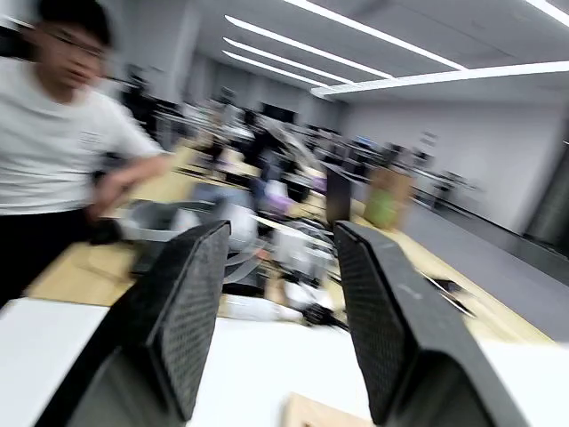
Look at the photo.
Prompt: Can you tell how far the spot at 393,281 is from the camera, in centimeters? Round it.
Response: 6 centimetres

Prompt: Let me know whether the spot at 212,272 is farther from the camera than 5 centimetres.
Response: yes

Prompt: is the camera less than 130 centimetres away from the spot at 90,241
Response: yes

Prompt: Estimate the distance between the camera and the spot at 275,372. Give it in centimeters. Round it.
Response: 42 centimetres

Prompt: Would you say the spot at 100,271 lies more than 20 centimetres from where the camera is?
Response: yes

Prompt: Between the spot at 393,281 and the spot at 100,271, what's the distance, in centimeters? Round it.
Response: 62 centimetres

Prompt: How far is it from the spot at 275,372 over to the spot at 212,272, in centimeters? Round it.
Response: 40 centimetres

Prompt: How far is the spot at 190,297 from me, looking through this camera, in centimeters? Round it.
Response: 6 centimetres

